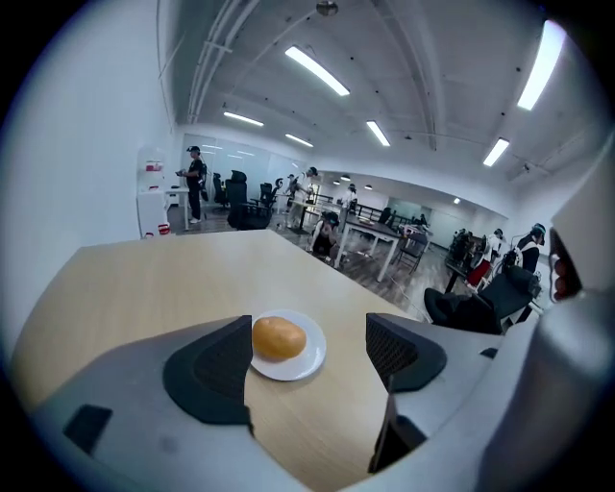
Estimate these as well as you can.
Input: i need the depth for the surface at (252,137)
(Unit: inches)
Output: Approx. 153.2 inches.
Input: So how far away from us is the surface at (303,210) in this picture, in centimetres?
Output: Approx. 328.6 centimetres.
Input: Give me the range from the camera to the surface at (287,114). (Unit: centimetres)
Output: Approx. 362.2 centimetres.
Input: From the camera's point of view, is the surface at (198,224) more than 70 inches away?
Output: Yes.
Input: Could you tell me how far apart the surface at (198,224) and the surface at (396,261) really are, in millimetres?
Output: Approx. 4534 millimetres.
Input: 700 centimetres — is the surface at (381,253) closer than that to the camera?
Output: Yes.
